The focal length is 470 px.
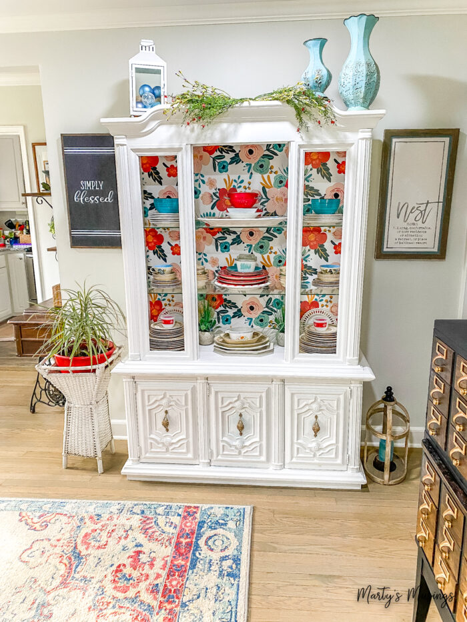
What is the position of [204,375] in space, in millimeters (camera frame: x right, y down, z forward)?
(-159, 355, 2596)

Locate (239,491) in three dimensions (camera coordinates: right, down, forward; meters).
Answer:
(0.03, 1.02, 2.67)

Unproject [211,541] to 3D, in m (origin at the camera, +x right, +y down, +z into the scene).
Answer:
(-0.10, 1.11, 2.27)

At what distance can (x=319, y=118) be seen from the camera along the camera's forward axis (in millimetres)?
2307

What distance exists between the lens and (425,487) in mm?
1664

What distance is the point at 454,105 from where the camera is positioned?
2.65 meters

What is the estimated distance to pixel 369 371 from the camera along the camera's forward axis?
253 cm

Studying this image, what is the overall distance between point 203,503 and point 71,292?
1563 mm

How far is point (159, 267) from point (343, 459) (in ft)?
4.89

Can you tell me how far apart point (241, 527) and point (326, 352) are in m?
1.00

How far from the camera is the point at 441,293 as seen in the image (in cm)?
290

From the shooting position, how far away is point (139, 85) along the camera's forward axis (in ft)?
8.23

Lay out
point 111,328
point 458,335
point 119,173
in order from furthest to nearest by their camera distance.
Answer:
point 111,328, point 119,173, point 458,335

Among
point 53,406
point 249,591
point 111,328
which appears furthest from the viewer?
point 53,406

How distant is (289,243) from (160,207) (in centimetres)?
72

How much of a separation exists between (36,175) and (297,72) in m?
3.98

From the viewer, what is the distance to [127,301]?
2631 mm

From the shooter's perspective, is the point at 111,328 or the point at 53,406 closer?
the point at 111,328

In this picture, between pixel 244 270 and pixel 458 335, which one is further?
pixel 244 270

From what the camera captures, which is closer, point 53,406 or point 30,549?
point 30,549

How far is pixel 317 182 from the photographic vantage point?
8.09 ft

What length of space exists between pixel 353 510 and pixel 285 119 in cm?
204

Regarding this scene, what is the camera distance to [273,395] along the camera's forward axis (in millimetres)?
2605
